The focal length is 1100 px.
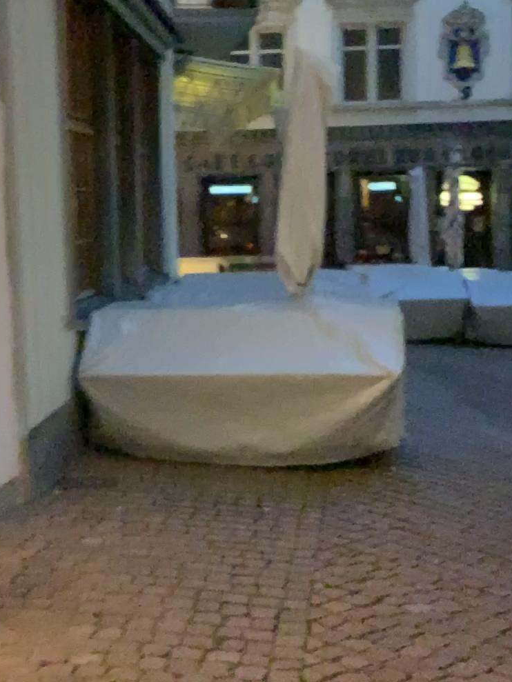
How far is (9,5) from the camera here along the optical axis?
486 cm

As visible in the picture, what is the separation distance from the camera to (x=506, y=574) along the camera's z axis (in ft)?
14.6

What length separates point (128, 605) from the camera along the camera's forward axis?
394 cm

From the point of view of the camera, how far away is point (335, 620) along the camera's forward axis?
3.88m
